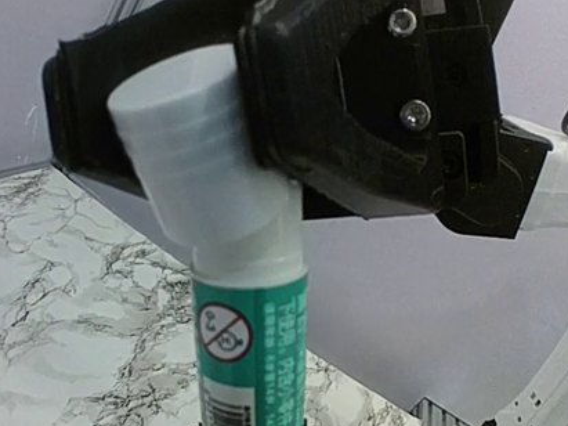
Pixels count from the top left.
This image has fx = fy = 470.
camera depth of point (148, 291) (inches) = 22.5
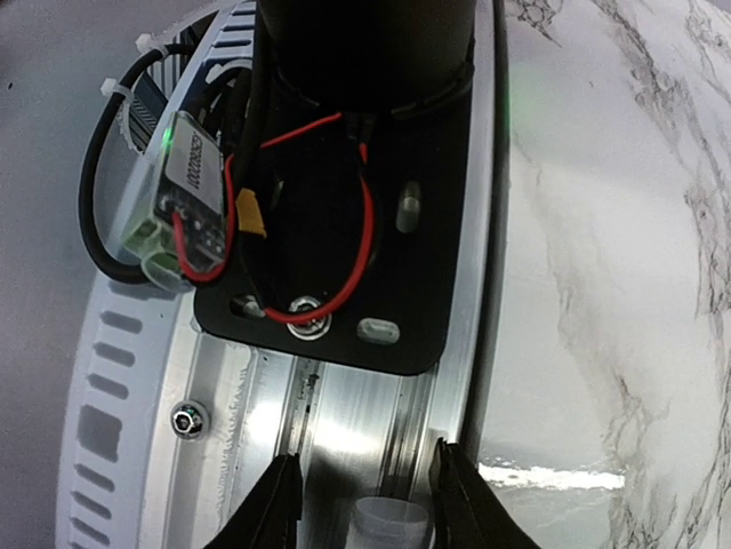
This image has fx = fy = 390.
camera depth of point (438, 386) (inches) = 4.0
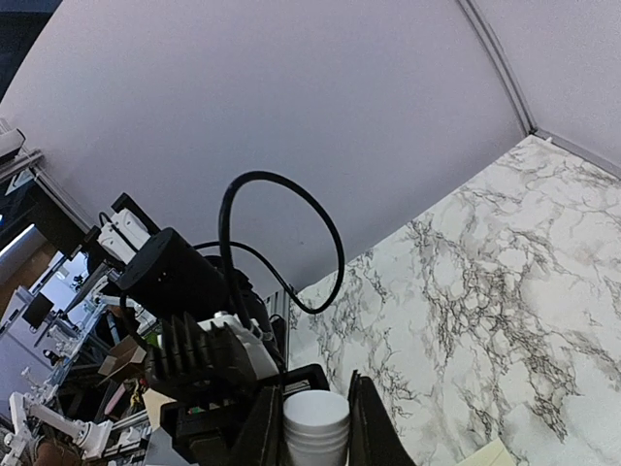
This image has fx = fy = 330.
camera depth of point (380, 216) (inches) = 30.4
